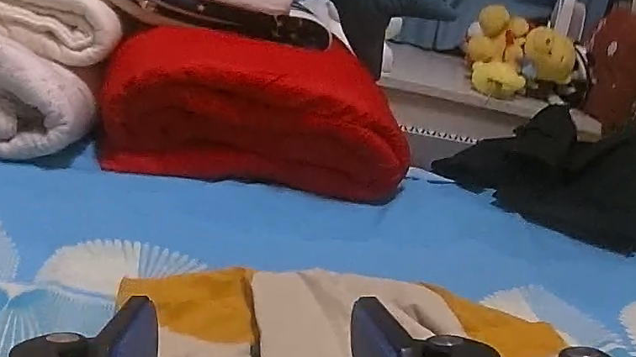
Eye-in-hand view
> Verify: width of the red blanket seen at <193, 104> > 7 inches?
Yes
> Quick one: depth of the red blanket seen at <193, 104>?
42.3 inches
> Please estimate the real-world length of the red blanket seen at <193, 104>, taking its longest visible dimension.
21.5 inches
